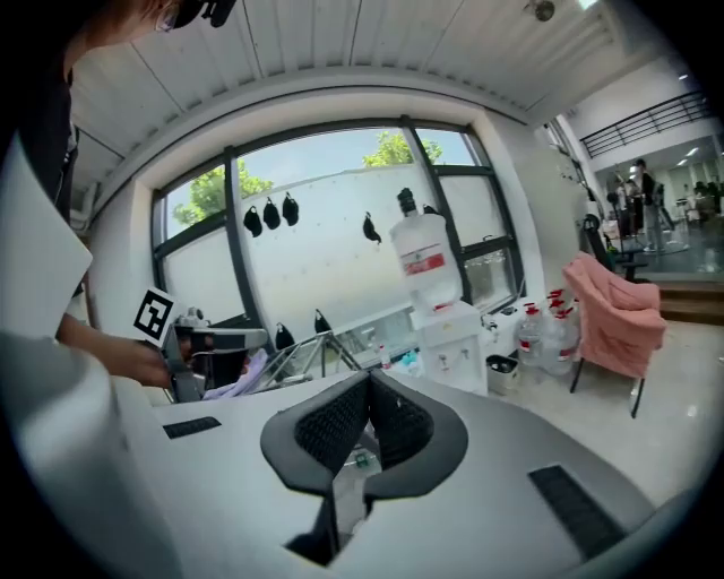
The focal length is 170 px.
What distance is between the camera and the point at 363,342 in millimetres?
1325

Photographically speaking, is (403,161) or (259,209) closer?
(259,209)

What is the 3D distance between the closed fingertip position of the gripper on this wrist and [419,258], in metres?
0.674

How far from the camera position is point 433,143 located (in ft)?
4.681

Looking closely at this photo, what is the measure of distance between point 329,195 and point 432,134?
4.562ft

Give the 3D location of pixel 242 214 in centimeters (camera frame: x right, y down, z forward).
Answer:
(-100.4, -59.3, 111.1)

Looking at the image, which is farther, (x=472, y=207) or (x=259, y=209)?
(x=472, y=207)

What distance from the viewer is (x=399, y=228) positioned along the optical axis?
74.1 centimetres

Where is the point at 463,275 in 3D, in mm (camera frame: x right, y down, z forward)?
(820, -121, 1391)

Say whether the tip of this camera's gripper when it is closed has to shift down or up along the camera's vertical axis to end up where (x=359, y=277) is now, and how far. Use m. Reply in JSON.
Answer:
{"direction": "up", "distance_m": 0.141}

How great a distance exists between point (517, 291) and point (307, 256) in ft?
7.474

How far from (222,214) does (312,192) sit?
0.747m

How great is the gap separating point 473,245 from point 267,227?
177.0 centimetres

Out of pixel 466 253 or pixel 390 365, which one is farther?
pixel 466 253

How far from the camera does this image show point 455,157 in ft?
4.863

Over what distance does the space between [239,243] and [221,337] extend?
1.217 meters

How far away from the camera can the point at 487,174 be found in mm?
1480

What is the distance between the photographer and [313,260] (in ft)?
4.080

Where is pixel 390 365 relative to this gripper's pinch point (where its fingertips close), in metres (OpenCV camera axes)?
(0.166, 0.521, 1.106)

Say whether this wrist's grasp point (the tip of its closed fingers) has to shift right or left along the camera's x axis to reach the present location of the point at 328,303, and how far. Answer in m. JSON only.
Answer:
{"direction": "left", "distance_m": 0.301}

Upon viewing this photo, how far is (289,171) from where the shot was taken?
3.895 feet

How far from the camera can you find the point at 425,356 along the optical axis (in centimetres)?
72.8

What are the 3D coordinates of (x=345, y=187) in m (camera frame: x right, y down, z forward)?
(-0.196, -0.836, 1.275)

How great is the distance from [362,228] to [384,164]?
0.666 meters

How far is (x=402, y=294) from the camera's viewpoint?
54.15 inches
